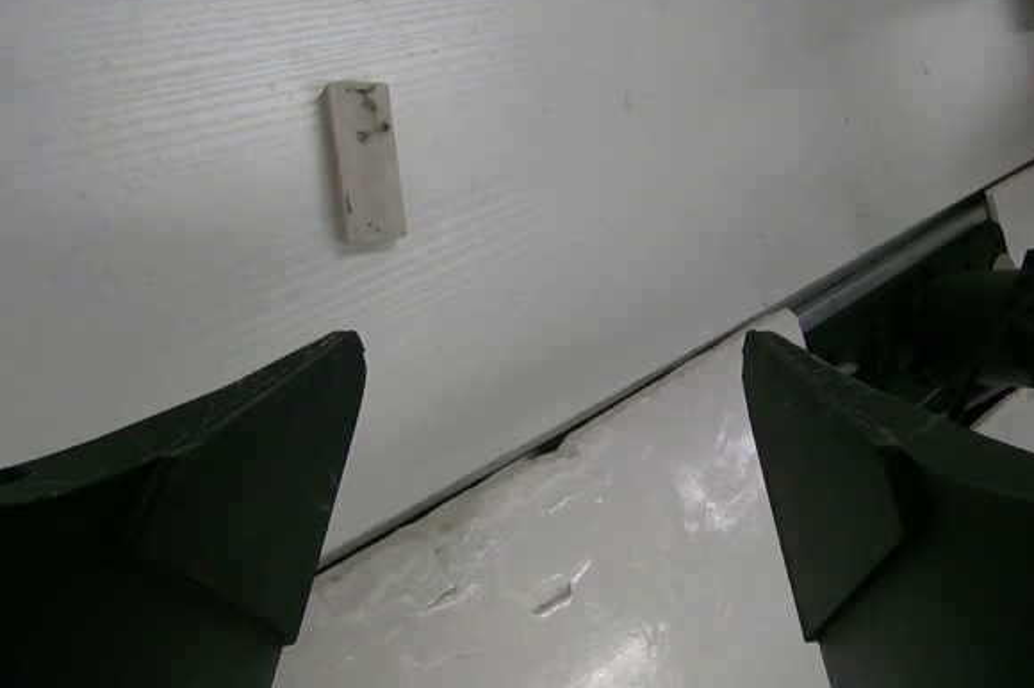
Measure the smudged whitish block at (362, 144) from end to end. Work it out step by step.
Physical size ≈ 5.4 cm
Opposite edges: (354, 83), (376, 242)
Apparent size = √((376 − 354)² + (242 − 83)²) = 161 px
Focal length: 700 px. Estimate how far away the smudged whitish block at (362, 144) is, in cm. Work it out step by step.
Distance from the camera = focal length × physical size / apparent size = 700 × 5.4 / 161 = 23.5 cm
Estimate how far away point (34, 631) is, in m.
0.063
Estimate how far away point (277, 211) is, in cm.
22.9
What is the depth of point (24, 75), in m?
0.196
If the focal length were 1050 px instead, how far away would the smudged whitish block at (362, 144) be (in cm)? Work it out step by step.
Distance from the camera = focal length × physical size / apparent size = 1050 × 5.4 / 161 = 35.2 cm
